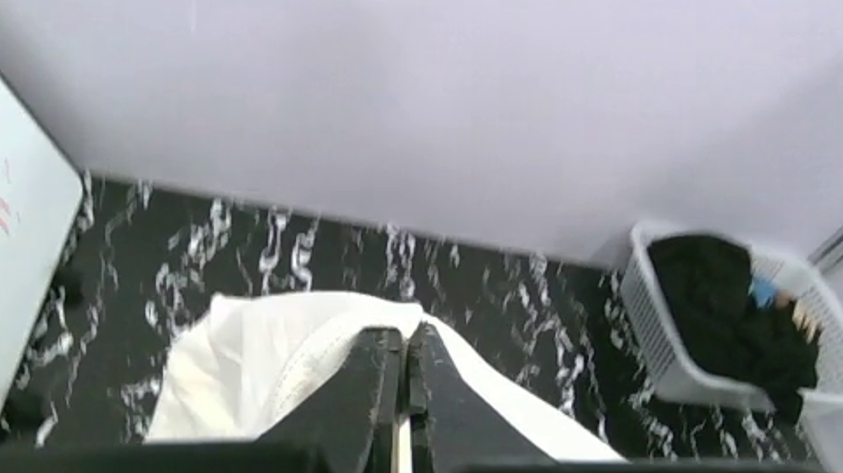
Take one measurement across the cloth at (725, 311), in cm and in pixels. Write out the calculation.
Physical size ≈ 26.6 cm
Edge pixels: (659, 240), (799, 390)
Apparent size = √((799 - 659)² + (390 - 240)²) = 205 px
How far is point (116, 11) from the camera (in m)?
0.67
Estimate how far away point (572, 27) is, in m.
0.73
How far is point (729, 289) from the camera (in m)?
0.99
